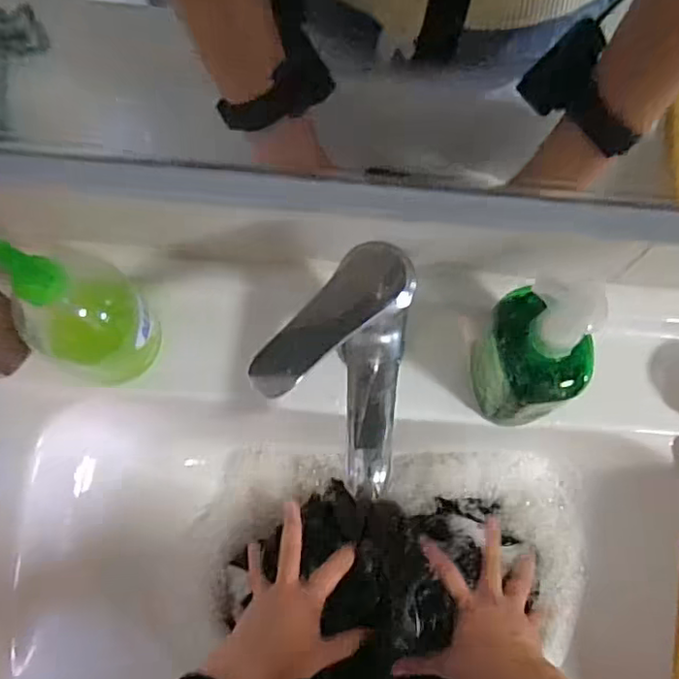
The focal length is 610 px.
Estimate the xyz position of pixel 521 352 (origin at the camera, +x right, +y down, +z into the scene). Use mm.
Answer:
(125, 14, 412)

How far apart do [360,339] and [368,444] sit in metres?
0.071

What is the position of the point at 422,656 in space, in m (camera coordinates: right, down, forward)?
(0.071, 0.271, 0.469)

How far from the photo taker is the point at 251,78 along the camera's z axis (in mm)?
495

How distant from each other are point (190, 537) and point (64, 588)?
11.6 cm

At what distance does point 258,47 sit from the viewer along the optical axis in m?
0.485

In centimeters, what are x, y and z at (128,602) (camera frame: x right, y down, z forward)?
(-19.4, 24.8, 53.4)

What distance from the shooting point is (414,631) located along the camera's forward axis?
1.548 ft

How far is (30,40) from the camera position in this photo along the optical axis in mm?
605

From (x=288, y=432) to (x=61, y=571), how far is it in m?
0.240

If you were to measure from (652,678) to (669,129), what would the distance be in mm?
499

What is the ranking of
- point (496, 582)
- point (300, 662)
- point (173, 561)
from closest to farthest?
point (300, 662), point (496, 582), point (173, 561)

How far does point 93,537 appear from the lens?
53.2 cm

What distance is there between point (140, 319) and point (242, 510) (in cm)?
22.6

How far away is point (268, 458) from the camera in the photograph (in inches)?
23.88

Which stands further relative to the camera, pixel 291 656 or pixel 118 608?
pixel 118 608

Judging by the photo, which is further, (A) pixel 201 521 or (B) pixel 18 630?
(A) pixel 201 521

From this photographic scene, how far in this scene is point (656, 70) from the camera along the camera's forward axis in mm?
483

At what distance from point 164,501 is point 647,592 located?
0.463 metres

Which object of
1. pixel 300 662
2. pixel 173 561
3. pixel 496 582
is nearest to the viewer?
pixel 300 662

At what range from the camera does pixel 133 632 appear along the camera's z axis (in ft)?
1.733

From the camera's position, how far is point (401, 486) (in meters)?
0.593

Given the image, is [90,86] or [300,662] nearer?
[300,662]
